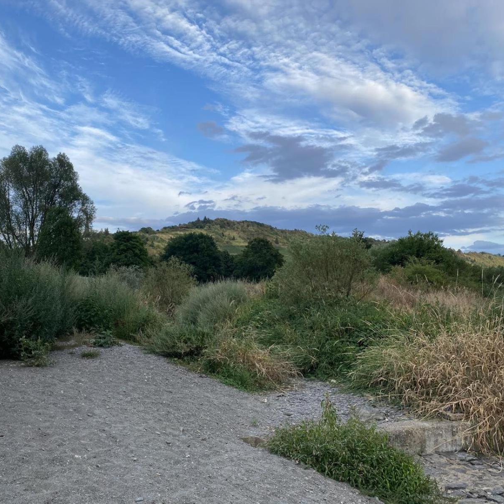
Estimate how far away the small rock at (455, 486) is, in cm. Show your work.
Endpoints: (443, 486), (467, 485)
Physical size: about 22.6 cm
Apparent size = sqrt((467 - 443)^2 + (486 - 485)^2) = 24 px
Focal length: about 520 px
Depth = focal length * physical size / apparent size = 520 * 22.6 / 24 = 489.7 cm
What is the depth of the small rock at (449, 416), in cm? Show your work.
Endpoints: (438, 414), (463, 417)
Physical size: about 30.1 cm
Apparent size = sqrt((463 - 438)^2 + (417 - 414)^2) = 25 px
Depth = focal length * physical size / apparent size = 520 * 30.1 / 25 = 626.1 cm
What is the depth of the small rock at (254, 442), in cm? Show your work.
Endpoints: (240, 438), (265, 443)
Physical size: about 25.3 cm
Apparent size = sqrt((265 - 240)^2 + (443 - 438)^2) = 25 px
Depth = focal length * physical size / apparent size = 520 * 25.3 / 25 = 526.2 cm
